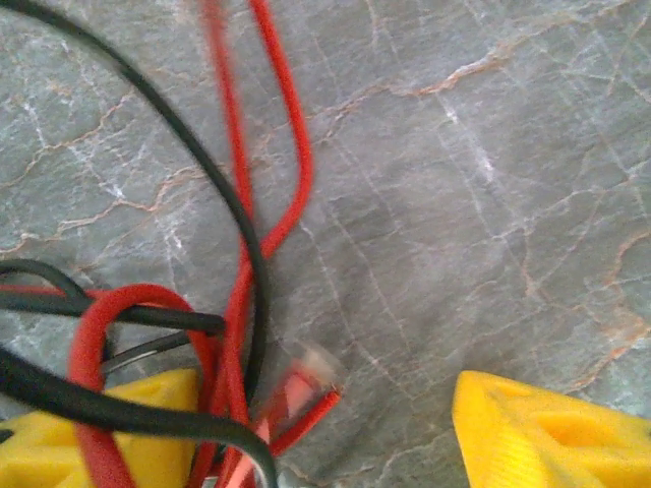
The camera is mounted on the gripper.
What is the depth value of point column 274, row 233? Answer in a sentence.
The distance between the lens and point column 274, row 233 is 9.5 centimetres.
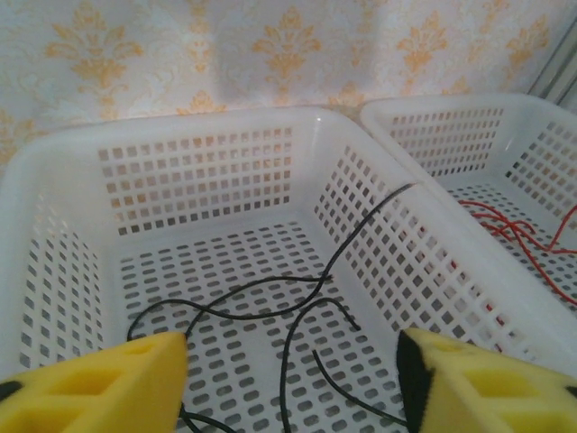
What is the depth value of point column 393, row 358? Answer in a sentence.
The distance between the lens and point column 393, row 358 is 26.5 centimetres.
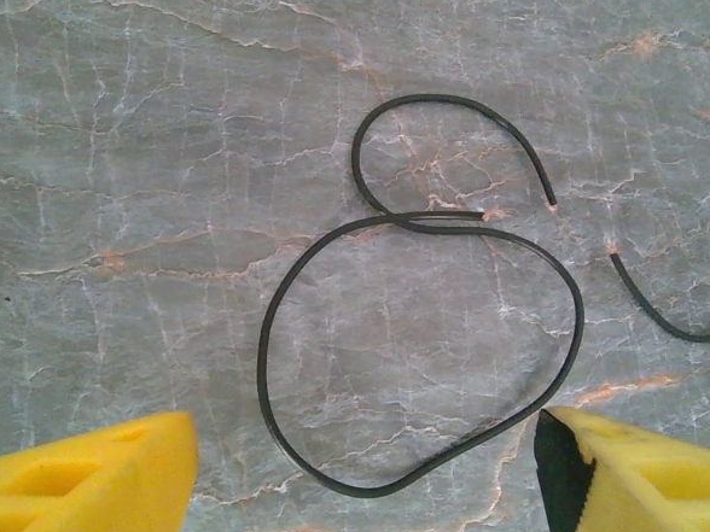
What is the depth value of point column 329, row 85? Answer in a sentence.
The distance between the lens and point column 329, row 85 is 19.3 centimetres.
